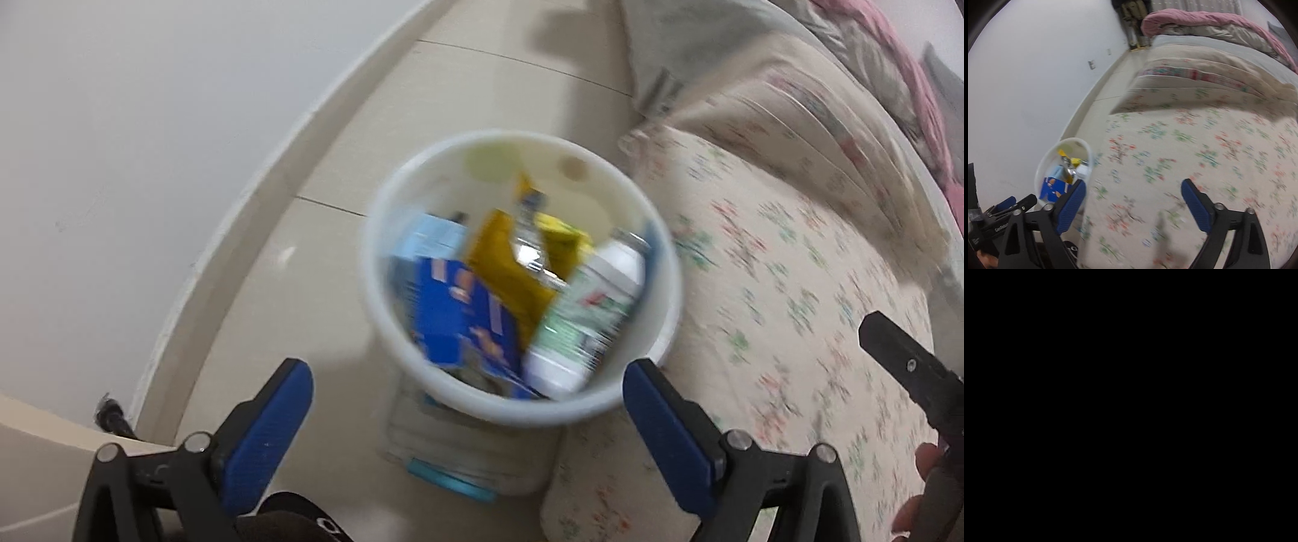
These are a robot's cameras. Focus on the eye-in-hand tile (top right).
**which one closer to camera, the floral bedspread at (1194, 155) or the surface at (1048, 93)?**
Pretty sure it's the floral bedspread at (1194, 155).

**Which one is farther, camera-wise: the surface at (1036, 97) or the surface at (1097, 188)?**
The farther one is the surface at (1036, 97).

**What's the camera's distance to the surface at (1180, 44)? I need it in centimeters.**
The depth is 20.7 cm.

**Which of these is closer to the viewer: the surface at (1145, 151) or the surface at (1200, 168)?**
The surface at (1200, 168) is closest.

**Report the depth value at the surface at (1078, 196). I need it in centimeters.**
Close to 8.7 cm.

